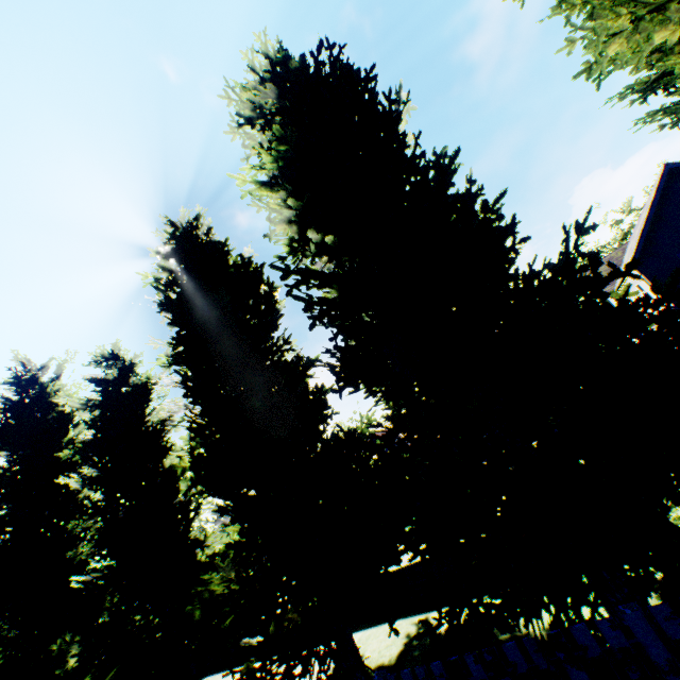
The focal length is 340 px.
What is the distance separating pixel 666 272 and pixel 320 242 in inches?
1095

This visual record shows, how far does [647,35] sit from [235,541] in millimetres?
10797

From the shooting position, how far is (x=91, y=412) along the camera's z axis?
10.7 meters

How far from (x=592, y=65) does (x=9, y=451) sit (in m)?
21.0

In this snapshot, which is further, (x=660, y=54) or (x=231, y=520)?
(x=660, y=54)

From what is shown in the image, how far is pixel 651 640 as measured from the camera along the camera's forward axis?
8.12 feet

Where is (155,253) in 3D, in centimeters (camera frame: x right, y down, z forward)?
(-492, -231, 908)

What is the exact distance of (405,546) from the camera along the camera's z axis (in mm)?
4188

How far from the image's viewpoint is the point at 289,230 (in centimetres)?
675

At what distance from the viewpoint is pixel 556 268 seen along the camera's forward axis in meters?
3.69

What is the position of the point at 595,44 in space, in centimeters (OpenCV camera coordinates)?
(460, -533, 612)

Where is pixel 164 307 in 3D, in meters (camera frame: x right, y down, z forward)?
(-4.81, -0.89, 9.30)

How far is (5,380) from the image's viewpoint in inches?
551

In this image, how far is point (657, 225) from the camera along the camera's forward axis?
22766mm

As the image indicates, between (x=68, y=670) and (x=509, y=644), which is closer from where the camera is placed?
(x=509, y=644)

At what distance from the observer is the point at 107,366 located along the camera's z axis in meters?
11.8

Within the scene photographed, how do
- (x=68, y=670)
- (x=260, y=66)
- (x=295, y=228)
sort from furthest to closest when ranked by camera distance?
(x=68, y=670) > (x=260, y=66) > (x=295, y=228)

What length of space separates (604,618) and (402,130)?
8205mm

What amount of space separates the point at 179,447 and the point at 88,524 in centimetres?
286

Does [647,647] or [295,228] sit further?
[295,228]

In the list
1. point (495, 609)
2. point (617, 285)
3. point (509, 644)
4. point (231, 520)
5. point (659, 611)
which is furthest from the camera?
point (617, 285)

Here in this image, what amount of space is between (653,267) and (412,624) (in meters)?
27.0

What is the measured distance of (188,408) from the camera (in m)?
8.60
